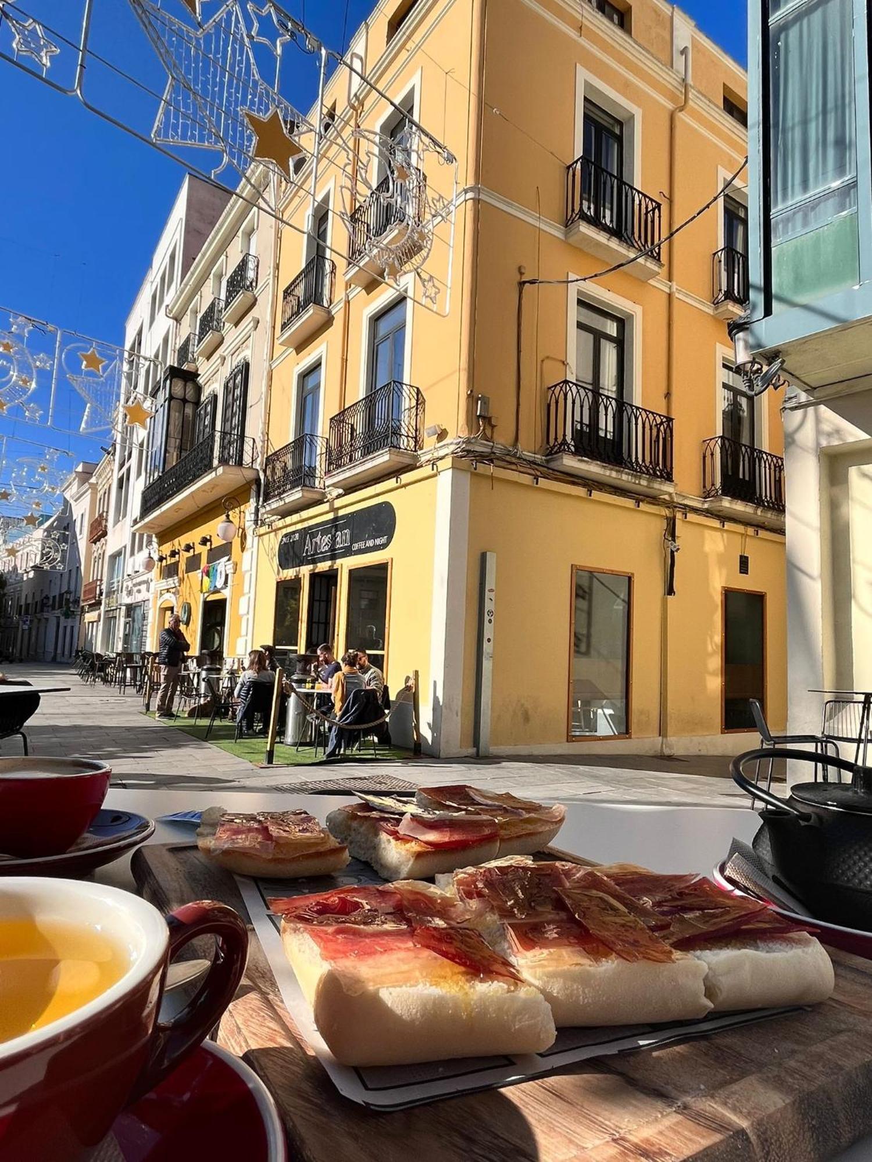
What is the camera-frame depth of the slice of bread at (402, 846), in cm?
96.4
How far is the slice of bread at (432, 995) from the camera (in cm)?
52.4
